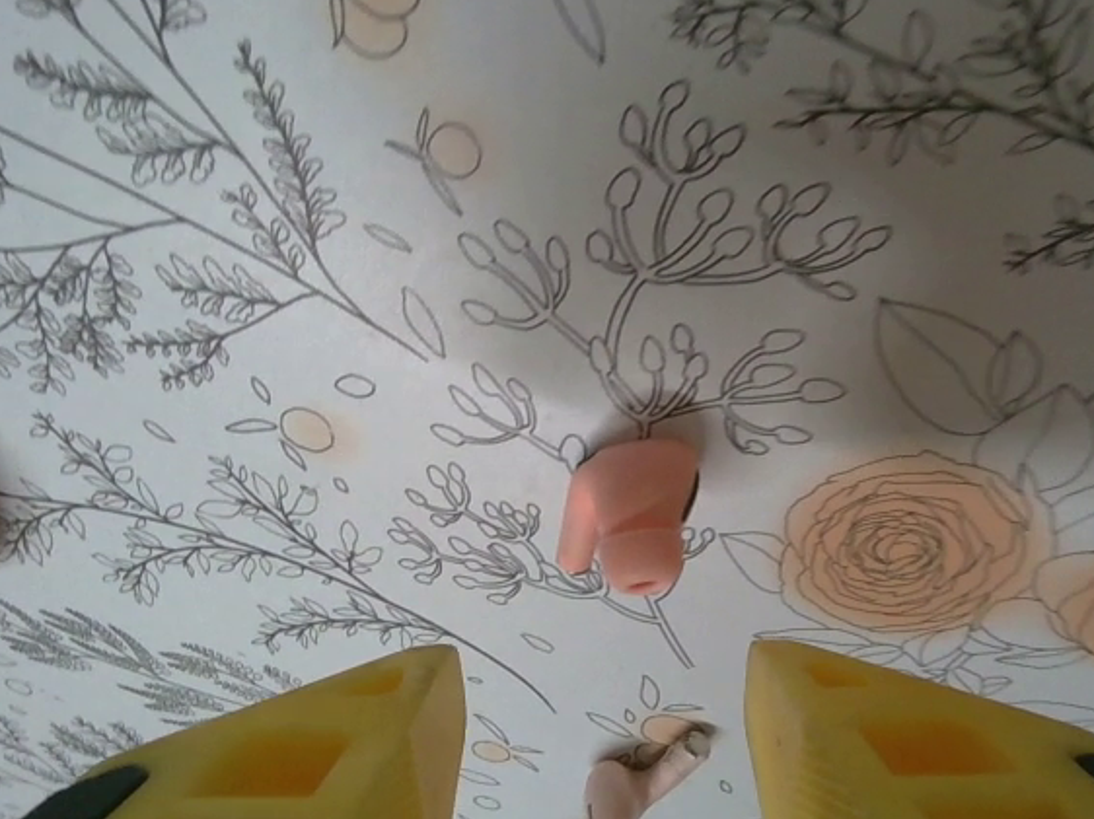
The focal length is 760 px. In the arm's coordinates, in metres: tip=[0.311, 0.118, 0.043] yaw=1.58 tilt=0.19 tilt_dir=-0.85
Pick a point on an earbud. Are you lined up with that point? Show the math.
Earbud: pixel (629, 504)
Spot straight below the gripper: (620, 572)
Error right in the picture ≈ 0.001 m
Error up in the picture ≈ 0.009 m
Picture right, in the arm's axes = (cos(yaw), sin(yaw)) = (cos(1.58), sin(1.58)) = (-0.009, 1.000)
Picture up, in the arm's axes = (-sin(yaw), cos(yaw)) = (-1.000, -0.009)
Move = error right × picture right + error up × picture up = 0.001 × (-0.009, 1.000) + 0.009 × (-1.000, -0.009) = (-0.009, 0.001) m
New position = tip + move = (0.311, 0.118) + (-0.009, 0.001) = (0.302, 0.119) m
Distance to move = √((-0.009)² + 0.001²) = 0.009 m
Lined up (within 0.02 m)? 0.009 < 0.02, so yes
